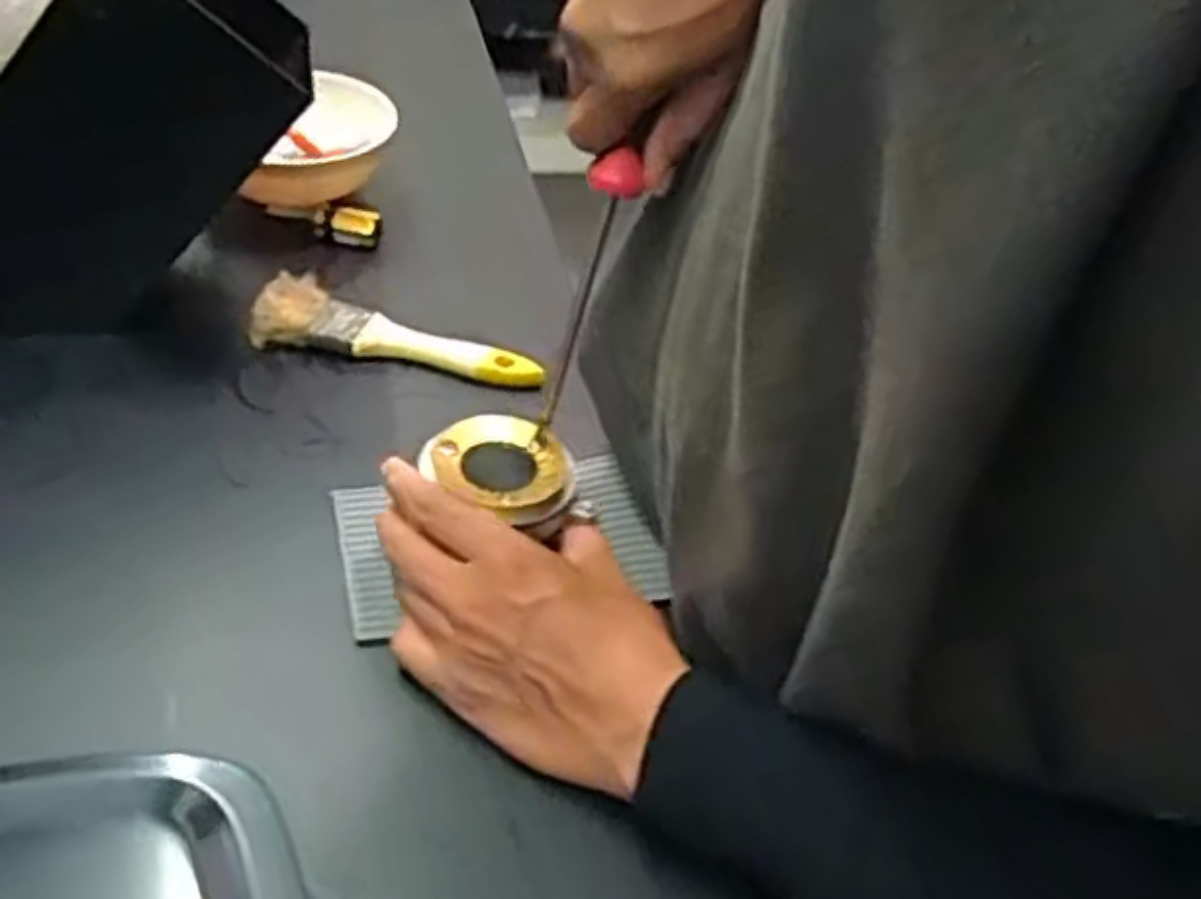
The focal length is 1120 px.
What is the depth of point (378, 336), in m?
0.647
